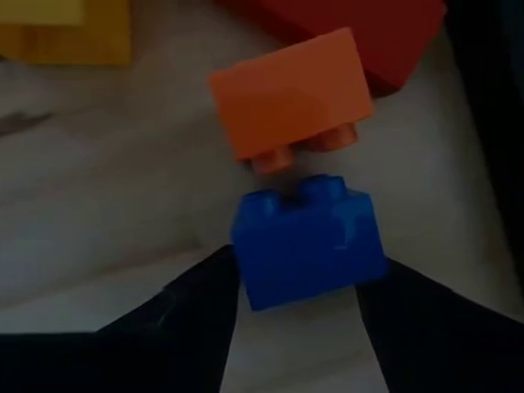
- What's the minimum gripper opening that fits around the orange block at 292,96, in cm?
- 1.9 cm.
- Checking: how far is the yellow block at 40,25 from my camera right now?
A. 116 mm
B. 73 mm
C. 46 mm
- B
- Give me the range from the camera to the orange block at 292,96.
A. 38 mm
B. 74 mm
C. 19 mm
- B
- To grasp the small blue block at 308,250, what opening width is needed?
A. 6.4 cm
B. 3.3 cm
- B
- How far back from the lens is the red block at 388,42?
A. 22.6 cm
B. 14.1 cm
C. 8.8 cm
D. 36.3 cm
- C
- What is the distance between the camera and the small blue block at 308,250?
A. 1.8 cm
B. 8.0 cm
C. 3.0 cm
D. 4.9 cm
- B
